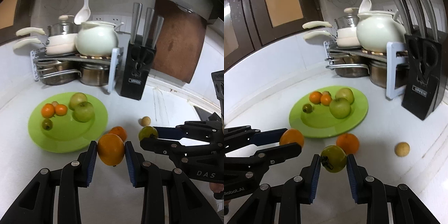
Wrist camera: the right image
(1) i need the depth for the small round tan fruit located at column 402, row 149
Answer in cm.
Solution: 17.3 cm.
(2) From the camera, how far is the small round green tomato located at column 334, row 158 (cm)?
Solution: 10.7 cm.
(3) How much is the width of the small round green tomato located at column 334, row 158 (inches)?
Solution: 1.0 in.
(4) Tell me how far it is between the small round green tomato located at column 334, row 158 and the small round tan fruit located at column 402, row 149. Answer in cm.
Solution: 13.8 cm.
